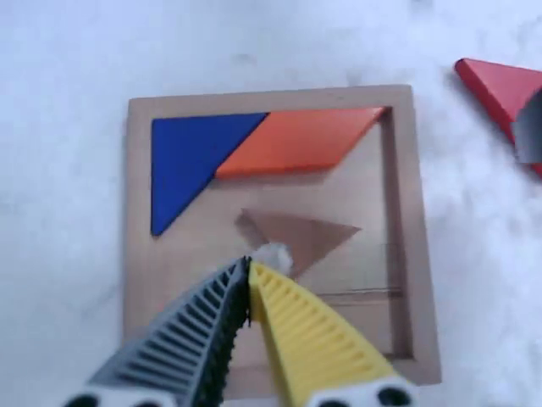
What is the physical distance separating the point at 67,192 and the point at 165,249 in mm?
49

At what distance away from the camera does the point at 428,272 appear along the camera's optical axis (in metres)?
0.152

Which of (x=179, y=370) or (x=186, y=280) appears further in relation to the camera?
(x=186, y=280)

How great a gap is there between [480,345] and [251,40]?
16.2cm

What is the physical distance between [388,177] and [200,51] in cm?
10.1

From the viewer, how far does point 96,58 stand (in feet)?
0.565

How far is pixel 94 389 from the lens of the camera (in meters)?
0.074

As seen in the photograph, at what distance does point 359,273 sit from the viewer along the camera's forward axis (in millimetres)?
157

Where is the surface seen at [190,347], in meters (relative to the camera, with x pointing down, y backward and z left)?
(0.032, -0.087, 0.018)

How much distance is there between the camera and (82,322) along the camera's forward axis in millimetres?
152

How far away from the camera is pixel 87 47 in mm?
173

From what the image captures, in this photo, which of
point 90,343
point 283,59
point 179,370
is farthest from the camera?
point 283,59

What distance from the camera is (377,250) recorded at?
158 mm

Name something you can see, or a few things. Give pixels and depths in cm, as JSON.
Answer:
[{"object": "plain brown wooden triangle", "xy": [296, 238], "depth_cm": 15.9}, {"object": "square wooden tray", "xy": [137, 213], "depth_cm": 15.3}]

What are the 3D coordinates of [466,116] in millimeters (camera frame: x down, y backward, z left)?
(-40, -171, -87)

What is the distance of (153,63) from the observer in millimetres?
172

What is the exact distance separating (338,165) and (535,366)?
113mm

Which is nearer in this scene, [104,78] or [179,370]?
[179,370]
